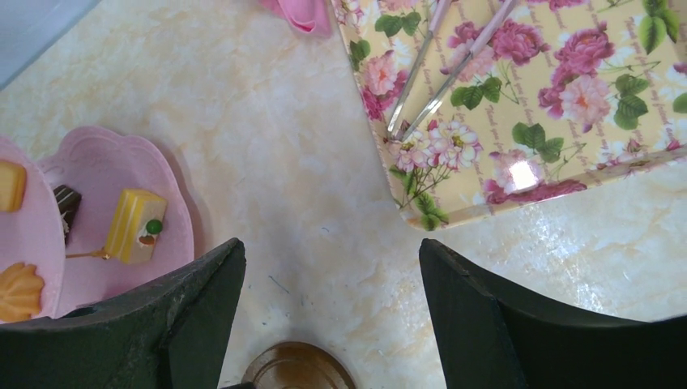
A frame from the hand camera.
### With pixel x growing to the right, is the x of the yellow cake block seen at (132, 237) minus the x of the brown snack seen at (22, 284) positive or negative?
positive

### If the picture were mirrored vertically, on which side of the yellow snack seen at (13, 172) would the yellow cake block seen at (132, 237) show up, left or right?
right

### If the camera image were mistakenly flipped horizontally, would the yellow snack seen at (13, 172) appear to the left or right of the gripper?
right

